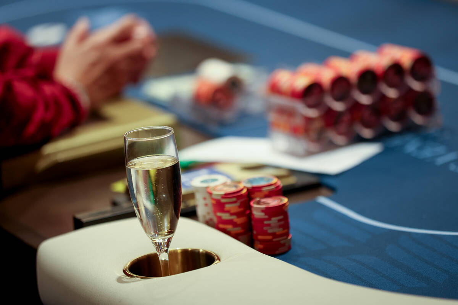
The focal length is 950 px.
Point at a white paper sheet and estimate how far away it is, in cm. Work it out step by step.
Pixel: (276, 157)
Opposite edges: (178, 151), (382, 150)
Span in the image = √((382 - 178)² + (151 - 150)²) = 204 px
Actual span ≈ 28.2 cm
Depth = focal length × actual span / span in the image = 950 × 28.2 / 204 = 131.3 cm
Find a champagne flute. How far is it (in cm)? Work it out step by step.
Pixel: (154, 185)
Opposite edges: (147, 127), (165, 275)
Span in the image = √((165 - 147)² + (275 - 127)²) = 149 px
Actual span ≈ 13.4 cm
Depth = focal length × actual span / span in the image = 950 × 13.4 / 149 = 85.4 cm
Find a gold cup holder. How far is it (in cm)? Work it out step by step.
Pixel: (174, 263)
Opposite edges: (123, 270), (218, 256)
Span in the image = √((218 - 123)² + (270 - 256)²) = 96 px
Actual span ≈ 9.4 cm
Depth = focal length × actual span / span in the image = 950 × 9.4 / 96 = 93.0 cm
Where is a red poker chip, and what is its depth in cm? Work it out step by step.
Pixel: (268, 203)
Opposite edges: (250, 206), (287, 201)
Span in the image = √((287 - 250)² + (206 - 201)²) = 37 px
Actual span ≈ 3.9 cm
Depth = focal length × actual span / span in the image = 950 × 3.9 / 37 = 100.1 cm
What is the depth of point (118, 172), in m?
1.304
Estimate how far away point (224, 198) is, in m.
0.977
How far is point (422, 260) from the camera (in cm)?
95.3
